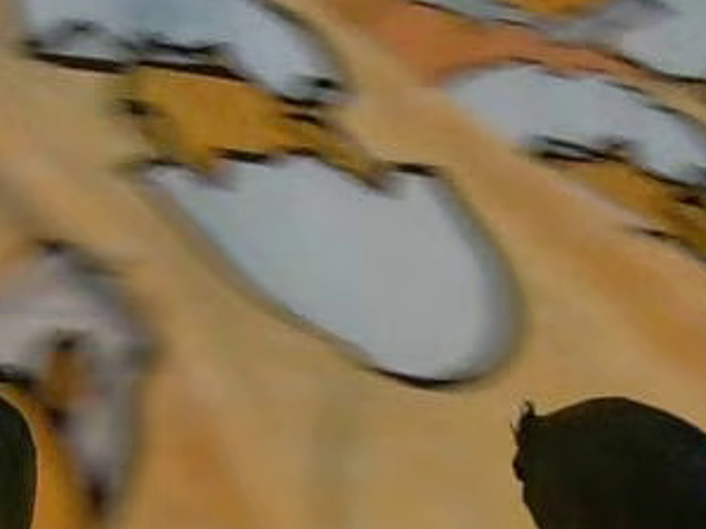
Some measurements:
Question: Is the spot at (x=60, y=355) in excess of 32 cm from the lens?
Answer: No

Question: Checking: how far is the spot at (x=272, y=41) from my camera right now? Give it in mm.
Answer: Around 424 mm

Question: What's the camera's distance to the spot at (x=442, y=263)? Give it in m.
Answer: Around 0.341 m

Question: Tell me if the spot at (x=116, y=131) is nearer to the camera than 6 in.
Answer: No

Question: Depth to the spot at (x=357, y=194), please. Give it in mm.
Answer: Around 362 mm

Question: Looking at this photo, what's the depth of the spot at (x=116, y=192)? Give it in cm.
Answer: Around 28.0 cm

